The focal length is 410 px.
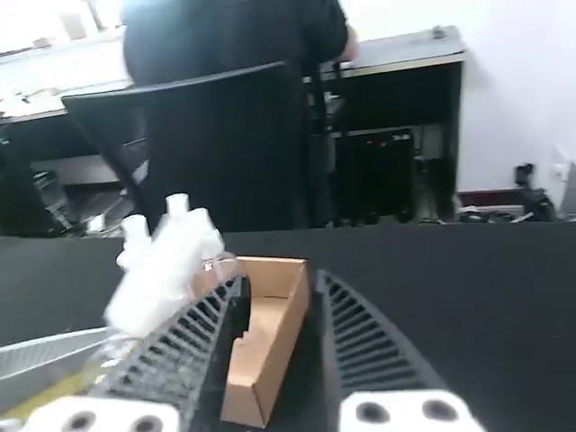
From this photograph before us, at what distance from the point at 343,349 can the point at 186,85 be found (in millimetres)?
652

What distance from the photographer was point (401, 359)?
0.298 ft

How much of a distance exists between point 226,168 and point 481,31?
1.131m

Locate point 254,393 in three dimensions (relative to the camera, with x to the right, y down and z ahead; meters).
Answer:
(-0.020, 0.130, 0.294)

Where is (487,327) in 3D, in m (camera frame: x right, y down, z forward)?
(0.172, 0.096, 0.342)

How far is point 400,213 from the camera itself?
1.577 meters

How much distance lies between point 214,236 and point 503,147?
1511 mm

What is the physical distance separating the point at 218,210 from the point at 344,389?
0.746m

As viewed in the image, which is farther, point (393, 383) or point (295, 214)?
point (295, 214)

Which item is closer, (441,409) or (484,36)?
(441,409)

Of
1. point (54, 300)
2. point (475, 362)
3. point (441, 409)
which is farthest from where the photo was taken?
point (54, 300)

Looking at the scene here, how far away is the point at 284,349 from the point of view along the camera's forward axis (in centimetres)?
34.4

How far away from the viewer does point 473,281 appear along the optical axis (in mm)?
387

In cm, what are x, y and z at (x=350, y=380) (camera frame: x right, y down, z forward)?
(1.5, 3.6, 8.7)

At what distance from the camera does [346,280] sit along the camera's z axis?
422mm

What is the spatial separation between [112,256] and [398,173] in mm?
1186

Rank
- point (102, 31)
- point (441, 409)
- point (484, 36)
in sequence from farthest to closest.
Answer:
point (102, 31), point (484, 36), point (441, 409)

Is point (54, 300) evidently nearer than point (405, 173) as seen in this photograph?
Yes

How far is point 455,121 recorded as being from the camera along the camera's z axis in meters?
1.435

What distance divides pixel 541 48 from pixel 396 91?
0.464 metres

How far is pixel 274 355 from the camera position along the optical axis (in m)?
0.324

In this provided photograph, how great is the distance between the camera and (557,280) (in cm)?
36.7

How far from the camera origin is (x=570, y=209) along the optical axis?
4.103 ft
